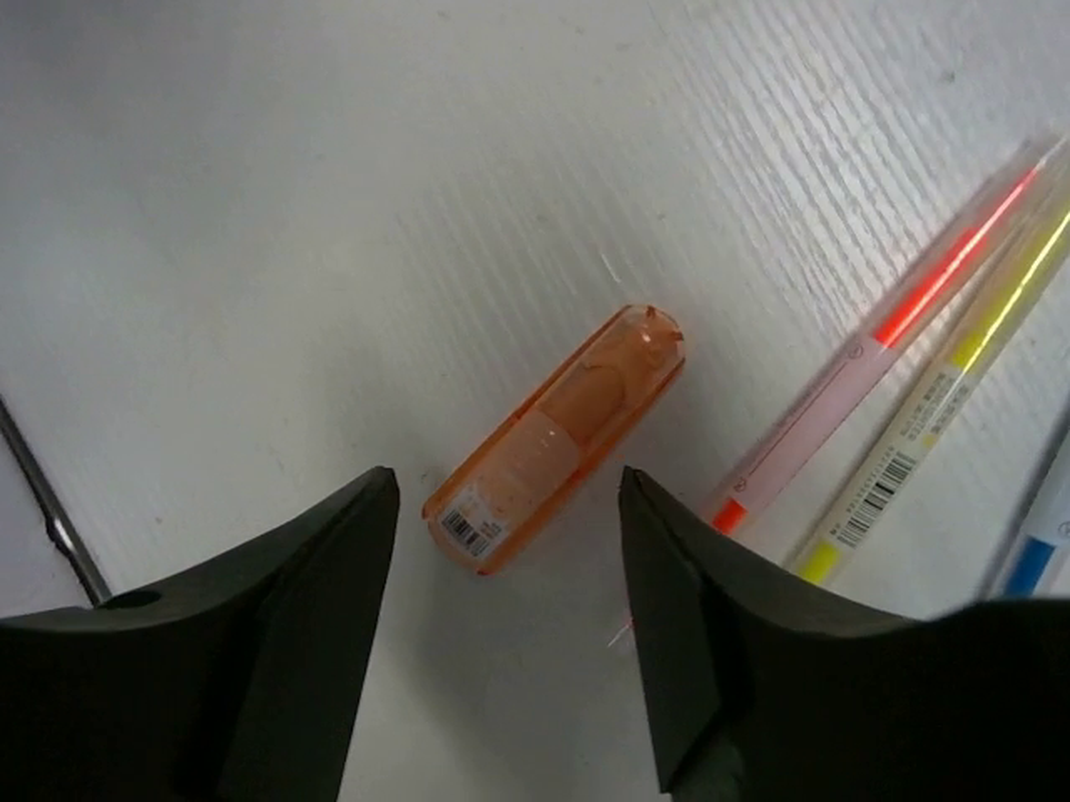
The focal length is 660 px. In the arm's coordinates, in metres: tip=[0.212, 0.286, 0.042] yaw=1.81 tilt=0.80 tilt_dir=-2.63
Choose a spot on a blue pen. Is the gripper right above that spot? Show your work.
Blue pen: pixel (1034, 558)
Spot straight below the gripper: (530, 467)
Gap right in the image ≈ 0.115 m
Gap up in the image ≈ -0.015 m
Image right, in the arm's axes = (cos(yaw), sin(yaw)) = (cos(1.81), sin(1.81)) = (-0.237, 0.972)
Image up, in the arm's axes = (-sin(yaw), cos(yaw)) = (-0.972, -0.237)
Move = gap right × image right + gap up × image up = 0.115 × (-0.237, 0.972) + (-0.015) × (-0.972, -0.237) = (-0.013, 0.115) m
Goal = tip + move = (0.212, 0.286) + (-0.013, 0.115) = (0.199, 0.401) m
Distance to move = √((-0.013)² + 0.115²) = 0.116 m
Lined up (within 0.02 m)? 0.116 ≥ 0.02, so no
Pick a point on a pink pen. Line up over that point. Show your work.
Pink pen: pixel (987, 224)
Spot straight below the gripper: (530, 467)
Gap right in the image ≈ 0.100 m
Gap up in the image ≈ 0.058 m
Image right, in the arm's axes = (cos(yaw), sin(yaw)) = (cos(1.81), sin(1.81)) = (-0.237, 0.972)
Image up, in the arm's axes = (-sin(yaw), cos(yaw)) = (-0.972, -0.237)
Move = gap right × image right + gap up × image up = 0.100 × (-0.237, 0.972) + 0.058 × (-0.972, -0.237) = (-0.080, 0.083) m
Goal = tip + move = (0.212, 0.286) + (-0.080, 0.083) = (0.132, 0.369) m
Distance to move = √((-0.080)² + 0.083²) = 0.115 m
Already lined up (within 0.02 m)? 0.115 ≥ 0.02, so no
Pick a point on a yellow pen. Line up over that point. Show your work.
Yellow pen: pixel (1030, 259)
Spot straight below the gripper: (530, 467)
Gap right in the image ≈ 0.108 m
Gap up in the image ≈ 0.051 m
Image right, in the arm's axes = (cos(yaw), sin(yaw)) = (cos(1.81), sin(1.81)) = (-0.237, 0.972)
Image up, in the arm's axes = (-sin(yaw), cos(yaw)) = (-0.972, -0.237)
Move = gap right × image right + gap up × image up = 0.108 × (-0.237, 0.972) + 0.051 × (-0.972, -0.237) = (-0.075, 0.093) m
Goal = tip + move = (0.212, 0.286) + (-0.075, 0.093) = (0.137, 0.379) m
Distance to move = √((-0.075)² + 0.093²) = 0.119 m
Already lined up (within 0.02 m)? 0.119 ≥ 0.02, so no
